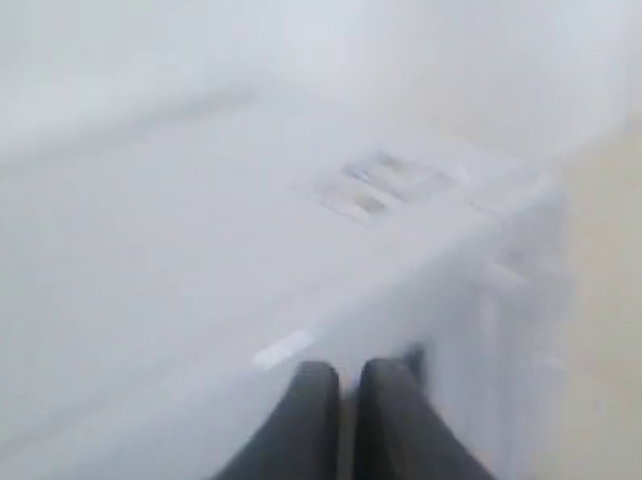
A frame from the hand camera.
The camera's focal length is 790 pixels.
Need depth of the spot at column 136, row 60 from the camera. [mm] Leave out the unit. 550
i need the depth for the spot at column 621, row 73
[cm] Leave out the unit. 95.7
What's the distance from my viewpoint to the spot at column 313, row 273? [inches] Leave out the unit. 14.8
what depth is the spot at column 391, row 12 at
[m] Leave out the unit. 0.685
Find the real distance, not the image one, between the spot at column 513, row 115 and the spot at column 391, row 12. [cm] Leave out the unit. 22.4
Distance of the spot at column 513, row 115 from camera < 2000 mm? yep
